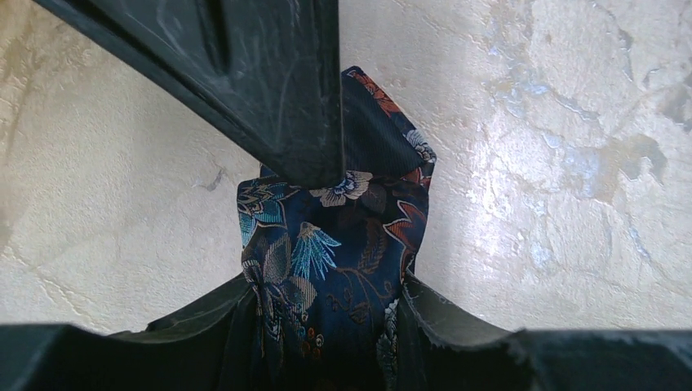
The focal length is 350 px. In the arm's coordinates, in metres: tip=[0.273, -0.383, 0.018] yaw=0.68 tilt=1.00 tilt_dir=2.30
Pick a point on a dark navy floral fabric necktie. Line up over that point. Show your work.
Dark navy floral fabric necktie: at (332, 238)
Where the gripper would land: (333, 254)
Gap right in the image ~ 0.005 m
Gap up in the image ~ 0.005 m
Image right, in the arm's axes = (cos(yaw), sin(yaw)) = (cos(0.68), sin(0.68)) = (0.778, 0.629)
Image up, in the arm's axes = (-sin(yaw), cos(yaw)) = (-0.629, 0.778)
Move = gap right * image right + gap up * image up = 0.005 * (0.778, 0.629) + 0.005 * (-0.629, 0.778) = (0.001, 0.007) m
Goal = tip + move = (0.273, -0.383) + (0.001, 0.007) = (0.274, -0.376) m
Length of the move = sqrt(0.001**2 + 0.007**2) = 0.007 m
Lined up already (within 0.02 m)? 0.007 < 0.02, so yes
